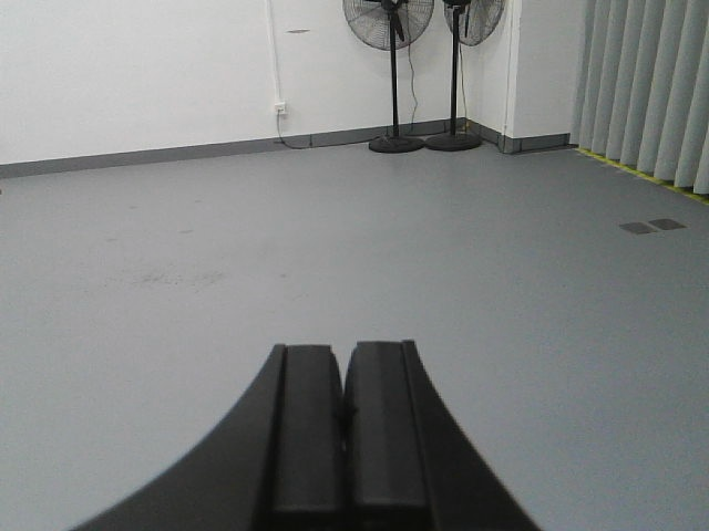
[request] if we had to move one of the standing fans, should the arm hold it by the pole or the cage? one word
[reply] pole
[request] Estimate depth: the spot near (145,66). Measure in m. Roughly is fine.
[reply] 3.6
[request] dist the point at (328,431) to the spot near (145,66)? Measure in m. Roughly is fine.
[reply] 3.9
[request] For this image, determine the depth of the wall socket near (279,108). Measure in m. Roughly is fine.
[reply] 3.8
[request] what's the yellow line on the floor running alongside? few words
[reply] the grey pleated panel or curtain
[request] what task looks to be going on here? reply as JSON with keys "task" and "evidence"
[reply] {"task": "none apparent", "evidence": "gripper is empty and faces open floor with nothing within reach"}
[request] how far the wall socket near (279,108) from the point at (117,290)
Measure in m. Roughly is fine.
[reply] 2.1
